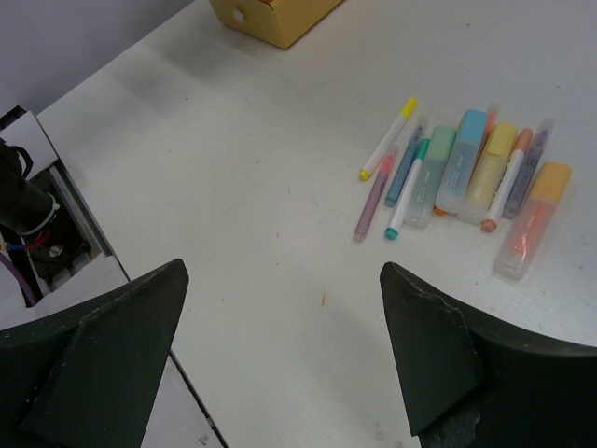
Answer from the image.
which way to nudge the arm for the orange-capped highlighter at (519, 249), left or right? Right
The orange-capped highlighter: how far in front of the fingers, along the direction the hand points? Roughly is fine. ~10 centimetres
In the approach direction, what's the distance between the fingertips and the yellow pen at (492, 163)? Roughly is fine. ~19 centimetres
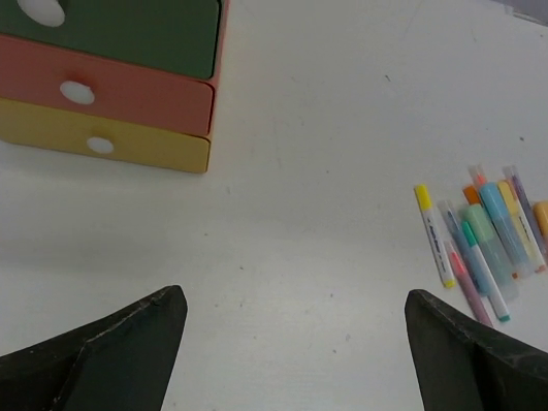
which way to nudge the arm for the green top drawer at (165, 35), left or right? Left
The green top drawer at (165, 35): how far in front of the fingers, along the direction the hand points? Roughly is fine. ~16 centimetres
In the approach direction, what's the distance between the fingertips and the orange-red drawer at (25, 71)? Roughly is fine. ~18 centimetres
